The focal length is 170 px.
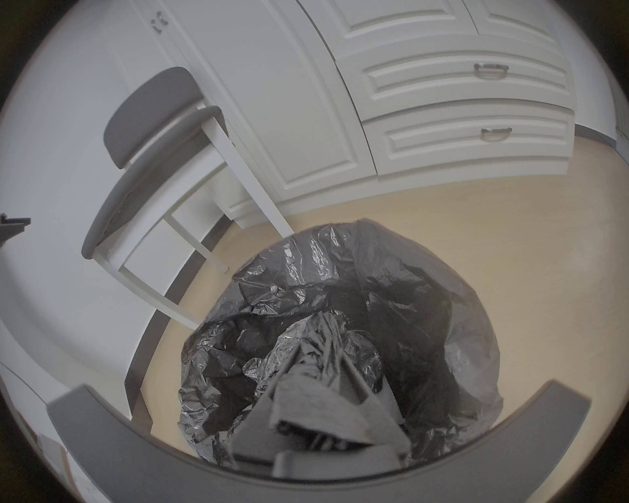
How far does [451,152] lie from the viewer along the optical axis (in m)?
0.377

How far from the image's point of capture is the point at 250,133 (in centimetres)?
49.8

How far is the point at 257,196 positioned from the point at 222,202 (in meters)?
0.677

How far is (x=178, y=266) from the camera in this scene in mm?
792

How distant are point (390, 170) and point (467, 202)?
257mm

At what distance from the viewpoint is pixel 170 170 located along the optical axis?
19.7 cm

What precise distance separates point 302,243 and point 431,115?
1.668ft

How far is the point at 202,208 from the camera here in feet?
3.128

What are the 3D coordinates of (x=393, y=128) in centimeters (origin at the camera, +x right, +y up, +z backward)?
(22.5, 34.8, -38.8)

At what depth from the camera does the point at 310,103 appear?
1.285 feet

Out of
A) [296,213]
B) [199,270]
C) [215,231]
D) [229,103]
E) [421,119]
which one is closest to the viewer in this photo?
[421,119]

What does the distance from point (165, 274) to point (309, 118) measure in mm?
984

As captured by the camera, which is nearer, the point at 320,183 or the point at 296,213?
the point at 320,183

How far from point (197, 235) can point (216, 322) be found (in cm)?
99.9

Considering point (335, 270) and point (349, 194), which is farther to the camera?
point (349, 194)

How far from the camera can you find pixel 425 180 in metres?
0.485

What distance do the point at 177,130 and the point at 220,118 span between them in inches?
3.00

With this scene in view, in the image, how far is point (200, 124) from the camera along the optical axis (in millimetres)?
178

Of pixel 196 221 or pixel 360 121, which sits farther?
pixel 196 221

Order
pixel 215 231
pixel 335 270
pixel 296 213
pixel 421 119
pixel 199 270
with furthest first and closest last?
pixel 215 231 → pixel 199 270 → pixel 296 213 → pixel 421 119 → pixel 335 270

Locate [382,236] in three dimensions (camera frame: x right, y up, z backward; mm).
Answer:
(49, 11, -116)

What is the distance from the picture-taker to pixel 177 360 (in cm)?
47.9

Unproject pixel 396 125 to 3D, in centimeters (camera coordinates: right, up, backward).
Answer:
(23.0, 35.3, -37.9)
